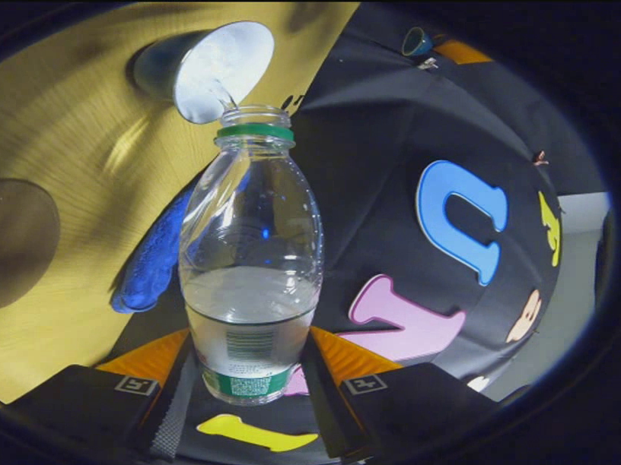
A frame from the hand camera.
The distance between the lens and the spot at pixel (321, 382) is 0.090m.
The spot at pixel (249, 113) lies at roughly 0.095m from the camera.
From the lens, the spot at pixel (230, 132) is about 0.093m away.
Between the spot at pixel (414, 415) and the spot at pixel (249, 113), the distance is 0.143m.
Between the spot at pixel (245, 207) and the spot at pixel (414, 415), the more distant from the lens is the spot at pixel (245, 207).
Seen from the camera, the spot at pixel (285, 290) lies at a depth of 0.096m.
